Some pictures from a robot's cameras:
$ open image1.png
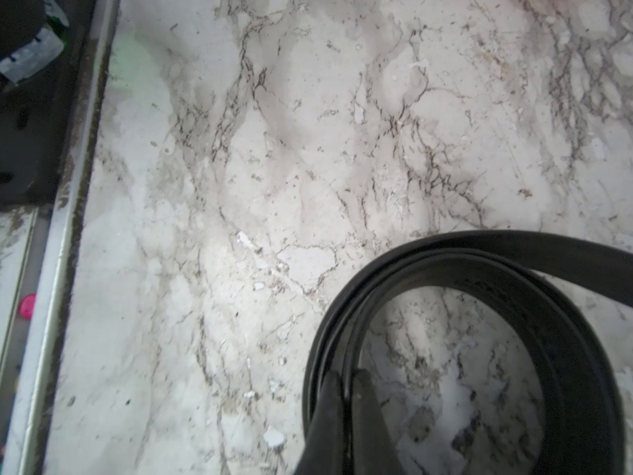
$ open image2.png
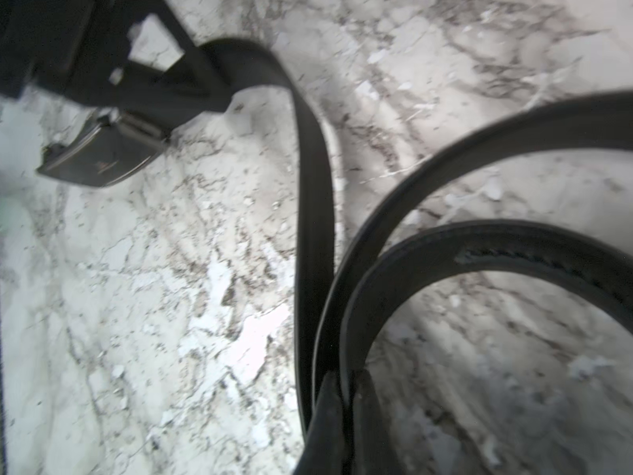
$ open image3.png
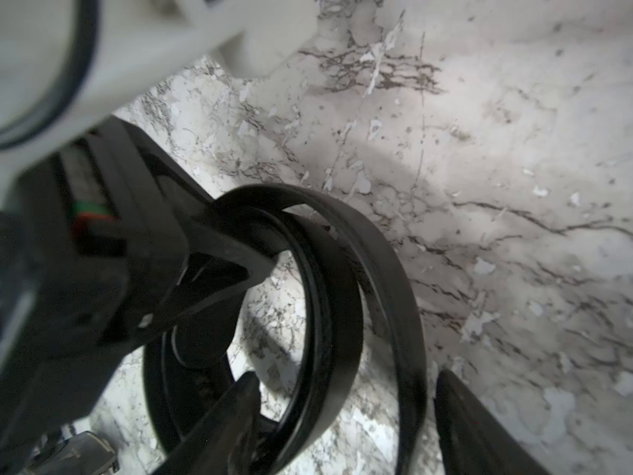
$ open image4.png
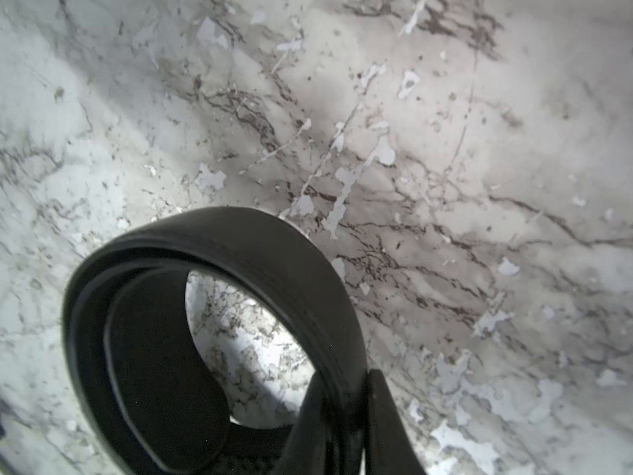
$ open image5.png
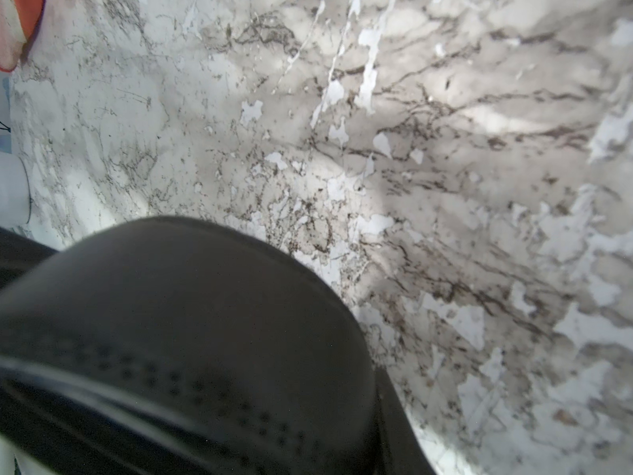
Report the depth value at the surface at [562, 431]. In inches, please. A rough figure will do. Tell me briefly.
Roughly 3 inches.

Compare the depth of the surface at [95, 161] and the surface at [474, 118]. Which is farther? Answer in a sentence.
I think the surface at [95, 161].

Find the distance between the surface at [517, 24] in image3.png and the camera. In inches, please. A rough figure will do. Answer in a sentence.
The depth is 4 inches.

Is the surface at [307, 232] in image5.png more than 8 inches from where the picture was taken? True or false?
false

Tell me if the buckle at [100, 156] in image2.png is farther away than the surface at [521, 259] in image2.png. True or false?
true

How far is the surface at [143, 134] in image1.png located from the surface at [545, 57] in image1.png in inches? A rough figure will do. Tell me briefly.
11 inches or so.

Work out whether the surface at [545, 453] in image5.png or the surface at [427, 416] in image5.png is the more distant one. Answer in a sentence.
My answer is the surface at [427, 416] in image5.png.

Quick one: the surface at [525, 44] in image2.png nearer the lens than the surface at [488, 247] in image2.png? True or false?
false

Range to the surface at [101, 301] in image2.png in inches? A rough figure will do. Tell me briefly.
8 inches from the camera.

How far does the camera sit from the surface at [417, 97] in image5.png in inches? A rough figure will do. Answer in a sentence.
The depth is 3 inches.

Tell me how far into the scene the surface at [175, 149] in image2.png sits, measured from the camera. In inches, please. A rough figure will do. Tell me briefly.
About 9 inches.

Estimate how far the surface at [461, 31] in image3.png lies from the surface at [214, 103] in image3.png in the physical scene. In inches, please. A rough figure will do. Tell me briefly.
Best guess: 6 inches.

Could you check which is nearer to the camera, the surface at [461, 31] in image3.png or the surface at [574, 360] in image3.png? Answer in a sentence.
I'd say the surface at [574, 360] in image3.png.

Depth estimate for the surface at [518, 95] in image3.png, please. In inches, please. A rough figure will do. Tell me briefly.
Looks like 4 inches.

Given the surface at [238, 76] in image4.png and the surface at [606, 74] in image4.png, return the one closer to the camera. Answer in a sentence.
That's the surface at [606, 74] in image4.png.

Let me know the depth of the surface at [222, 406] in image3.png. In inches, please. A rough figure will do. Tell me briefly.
3 inches, roughly.

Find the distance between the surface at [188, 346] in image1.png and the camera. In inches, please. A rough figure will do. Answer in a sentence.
It's 5 inches away.

